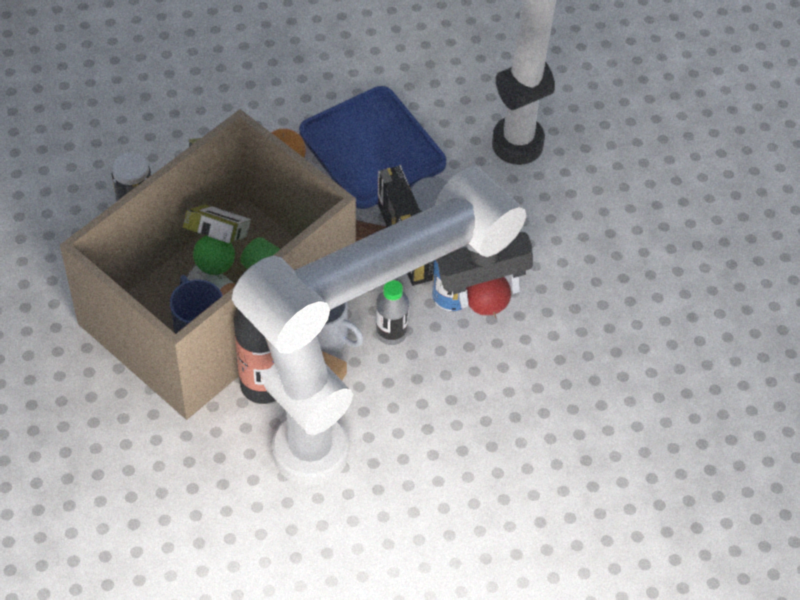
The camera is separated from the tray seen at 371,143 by 3.1 m.
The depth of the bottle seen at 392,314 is 2.8 m.
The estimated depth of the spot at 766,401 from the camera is 2.8 m.
